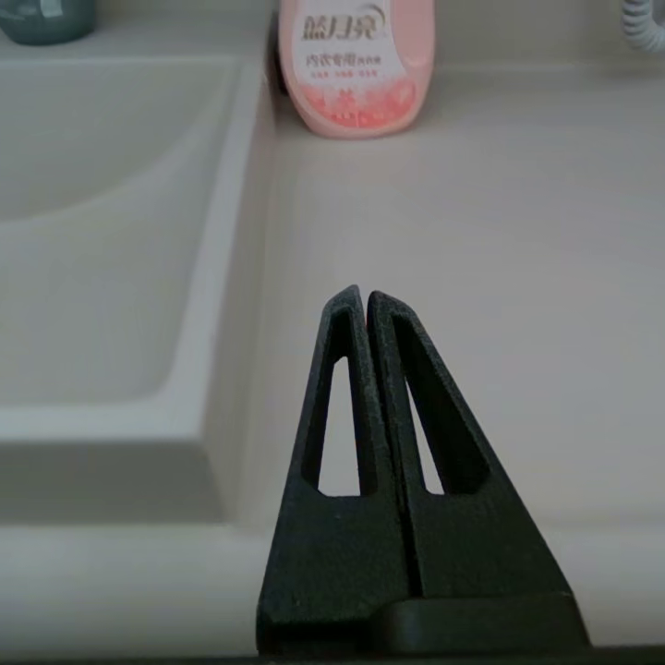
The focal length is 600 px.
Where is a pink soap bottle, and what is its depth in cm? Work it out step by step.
Location: (354, 66)
Endpoints: (282, 69), (431, 69)
Apparent span = 431 − 282 = 149 px
True span ≈ 10.2 cm
Distance = focal length × true span ÷ apparent span = 600 × 10.2 ÷ 149 = 41.1 cm
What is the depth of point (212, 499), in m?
0.222
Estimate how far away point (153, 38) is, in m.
0.444
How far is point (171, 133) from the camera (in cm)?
43.4
